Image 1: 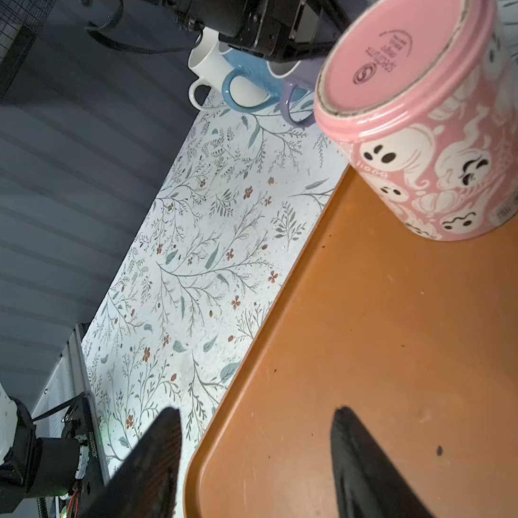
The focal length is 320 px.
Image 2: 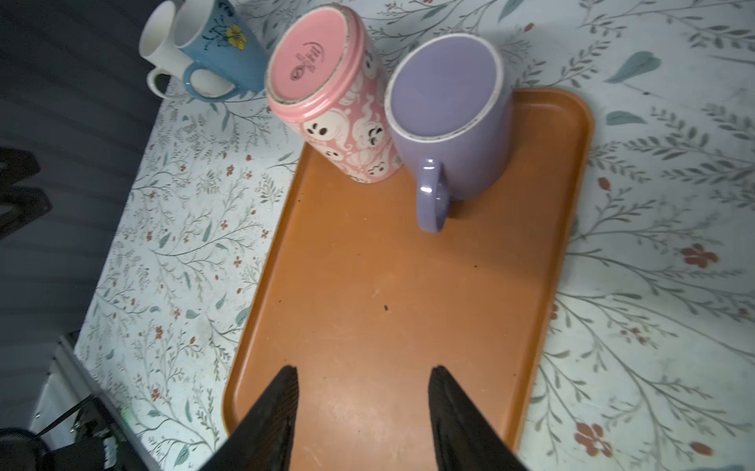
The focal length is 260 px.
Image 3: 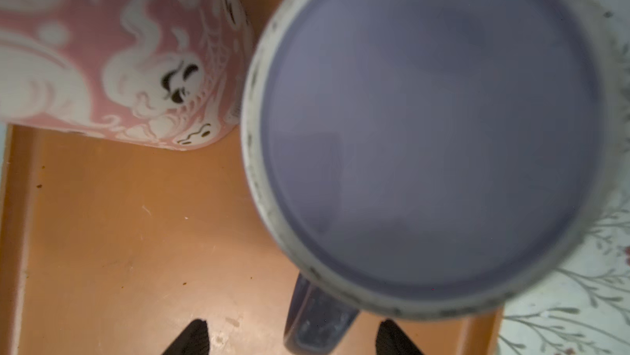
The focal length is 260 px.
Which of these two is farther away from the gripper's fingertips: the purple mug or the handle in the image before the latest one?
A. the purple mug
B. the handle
A.
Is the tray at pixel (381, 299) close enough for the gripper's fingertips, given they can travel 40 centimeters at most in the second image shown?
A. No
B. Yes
B.
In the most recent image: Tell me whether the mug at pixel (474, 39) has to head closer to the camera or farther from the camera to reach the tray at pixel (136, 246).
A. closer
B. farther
B.
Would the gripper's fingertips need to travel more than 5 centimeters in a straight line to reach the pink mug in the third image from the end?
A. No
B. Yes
B.
